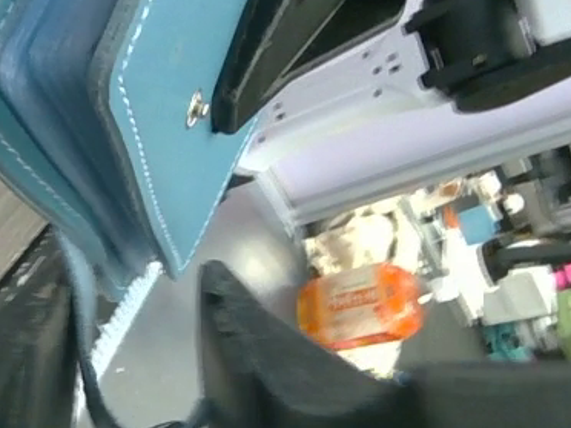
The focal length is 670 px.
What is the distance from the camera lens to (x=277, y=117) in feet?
1.96

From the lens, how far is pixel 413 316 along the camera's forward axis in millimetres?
917

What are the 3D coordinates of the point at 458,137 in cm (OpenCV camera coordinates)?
(22.3, -10.4, 94.4)

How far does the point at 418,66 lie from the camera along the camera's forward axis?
545mm

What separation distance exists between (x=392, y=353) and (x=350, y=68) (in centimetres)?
65.7

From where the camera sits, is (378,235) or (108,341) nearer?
(108,341)

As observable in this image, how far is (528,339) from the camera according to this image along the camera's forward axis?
5406mm

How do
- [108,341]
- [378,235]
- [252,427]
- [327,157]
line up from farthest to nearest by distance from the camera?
[378,235]
[327,157]
[108,341]
[252,427]

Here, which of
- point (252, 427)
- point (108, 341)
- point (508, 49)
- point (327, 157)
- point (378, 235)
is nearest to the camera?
point (252, 427)

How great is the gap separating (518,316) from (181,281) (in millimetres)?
4946

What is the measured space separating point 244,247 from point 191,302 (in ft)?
0.53

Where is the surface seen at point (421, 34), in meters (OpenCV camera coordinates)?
(0.103, -0.142, 0.546)

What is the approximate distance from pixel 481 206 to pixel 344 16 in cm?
143.8

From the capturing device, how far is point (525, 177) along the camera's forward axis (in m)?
1.10

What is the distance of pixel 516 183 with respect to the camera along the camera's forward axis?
43.60 inches

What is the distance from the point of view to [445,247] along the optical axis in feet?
5.49

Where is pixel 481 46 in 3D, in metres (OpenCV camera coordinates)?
(0.140, -0.124, 0.521)

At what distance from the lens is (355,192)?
101.8cm

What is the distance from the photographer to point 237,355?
0.09 m

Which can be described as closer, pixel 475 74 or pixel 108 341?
pixel 475 74

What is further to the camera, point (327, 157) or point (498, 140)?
point (327, 157)

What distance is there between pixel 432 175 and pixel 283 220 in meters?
0.22

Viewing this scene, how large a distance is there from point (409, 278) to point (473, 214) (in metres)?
0.77
